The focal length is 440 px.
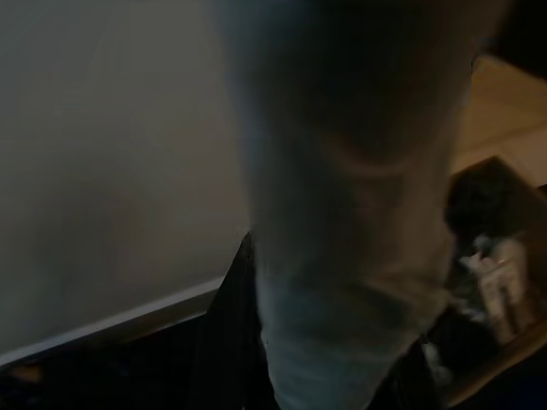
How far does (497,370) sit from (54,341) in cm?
64.5

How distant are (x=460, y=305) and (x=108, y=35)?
2.192ft

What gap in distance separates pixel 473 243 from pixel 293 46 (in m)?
0.820

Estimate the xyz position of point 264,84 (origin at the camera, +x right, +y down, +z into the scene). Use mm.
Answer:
(-1, -13, 48)

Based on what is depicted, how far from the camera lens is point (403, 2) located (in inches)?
1.61

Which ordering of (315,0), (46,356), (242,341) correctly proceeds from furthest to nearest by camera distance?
1. (46,356)
2. (242,341)
3. (315,0)

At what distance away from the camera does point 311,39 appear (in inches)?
1.73

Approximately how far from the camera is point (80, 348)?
26.08 inches

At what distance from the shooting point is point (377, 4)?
0.041 m

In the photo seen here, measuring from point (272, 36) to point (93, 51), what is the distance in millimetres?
340

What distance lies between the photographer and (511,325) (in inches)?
28.05

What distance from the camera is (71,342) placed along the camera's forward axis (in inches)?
26.72

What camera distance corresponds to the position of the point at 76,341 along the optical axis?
679mm

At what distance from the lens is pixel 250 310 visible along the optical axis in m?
0.074

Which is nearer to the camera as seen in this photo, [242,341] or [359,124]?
[359,124]

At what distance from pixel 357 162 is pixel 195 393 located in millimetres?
44

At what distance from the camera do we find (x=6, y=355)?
65.2 cm

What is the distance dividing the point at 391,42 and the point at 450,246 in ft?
0.103

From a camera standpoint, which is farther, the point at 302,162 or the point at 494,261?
the point at 494,261

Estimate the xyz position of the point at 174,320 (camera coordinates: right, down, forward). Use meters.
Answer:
(-0.171, 0.198, 0.754)

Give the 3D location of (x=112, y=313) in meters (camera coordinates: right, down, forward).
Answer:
(-0.254, 0.172, 0.688)

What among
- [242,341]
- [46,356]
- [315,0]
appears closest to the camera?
[315,0]

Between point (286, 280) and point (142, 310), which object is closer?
point (286, 280)
